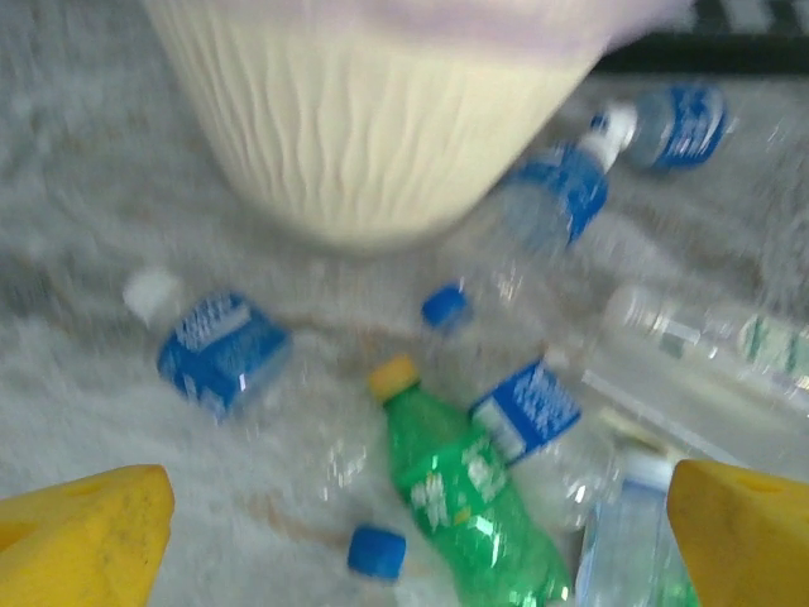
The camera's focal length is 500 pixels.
Question: width check, the blue-labelled bottle @ (223, 350) vs 10 centimetres: is it wider
Write 1 for yes and 0 for no.
Answer: 0

Question: Along its longest axis, how long is the blue-labelled bottle @ (223, 350) (cm)? Just the number.
Answer: 9.8

Question: how far between the green bottle @ (448, 471) and the blue-labelled bottle @ (223, 350)
Give it in cm. Just the number.
Answer: 13.3

